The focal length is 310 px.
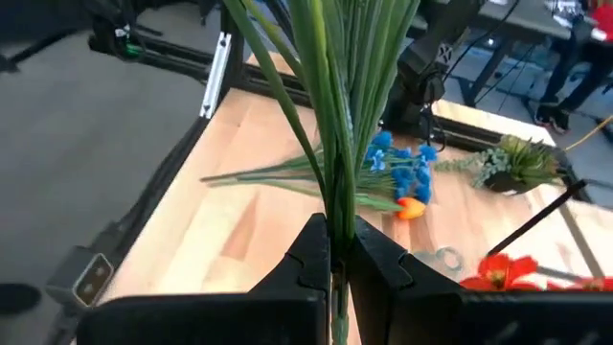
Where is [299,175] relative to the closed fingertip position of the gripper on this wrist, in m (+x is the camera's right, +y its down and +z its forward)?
(-0.032, -0.013, 0.391)

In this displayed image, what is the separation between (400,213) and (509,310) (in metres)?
0.46

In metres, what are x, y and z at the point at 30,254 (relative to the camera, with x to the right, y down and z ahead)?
(-1.015, 0.295, 1.101)

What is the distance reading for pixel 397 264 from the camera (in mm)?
69

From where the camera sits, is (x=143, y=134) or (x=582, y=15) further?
(x=582, y=15)

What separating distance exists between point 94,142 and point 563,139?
3.21m

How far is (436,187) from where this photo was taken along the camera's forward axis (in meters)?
0.56

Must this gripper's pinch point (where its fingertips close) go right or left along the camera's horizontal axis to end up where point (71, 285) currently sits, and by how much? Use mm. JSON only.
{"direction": "left", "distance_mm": 232}

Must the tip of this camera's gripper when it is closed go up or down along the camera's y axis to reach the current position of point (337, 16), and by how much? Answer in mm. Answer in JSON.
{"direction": "up", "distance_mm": 62}

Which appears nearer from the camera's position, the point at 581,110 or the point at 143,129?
the point at 143,129

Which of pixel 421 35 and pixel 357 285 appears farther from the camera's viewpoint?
pixel 421 35

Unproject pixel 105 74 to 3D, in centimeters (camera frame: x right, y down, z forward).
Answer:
(-124.7, -58.8, 184.8)

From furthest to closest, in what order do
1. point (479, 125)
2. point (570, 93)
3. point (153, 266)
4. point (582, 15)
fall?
point (570, 93), point (582, 15), point (479, 125), point (153, 266)

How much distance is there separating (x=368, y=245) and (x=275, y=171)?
0.42 meters

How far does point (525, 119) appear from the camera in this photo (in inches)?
100.61

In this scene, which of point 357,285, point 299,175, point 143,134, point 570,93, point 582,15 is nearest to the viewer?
point 357,285

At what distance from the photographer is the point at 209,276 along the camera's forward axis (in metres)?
0.37

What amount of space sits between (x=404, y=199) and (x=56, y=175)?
4.952 ft

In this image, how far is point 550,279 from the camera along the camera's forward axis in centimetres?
47.0

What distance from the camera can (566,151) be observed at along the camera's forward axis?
7.675 ft

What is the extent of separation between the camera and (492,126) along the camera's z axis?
738 mm

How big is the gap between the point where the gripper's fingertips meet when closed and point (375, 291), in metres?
0.04

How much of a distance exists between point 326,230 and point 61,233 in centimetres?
146.4

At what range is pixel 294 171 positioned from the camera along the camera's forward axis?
0.50 meters

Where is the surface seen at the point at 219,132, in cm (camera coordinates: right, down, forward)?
(-16.0, -6.8, 53.2)

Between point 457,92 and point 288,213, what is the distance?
259.0 centimetres

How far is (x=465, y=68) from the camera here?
2958 millimetres
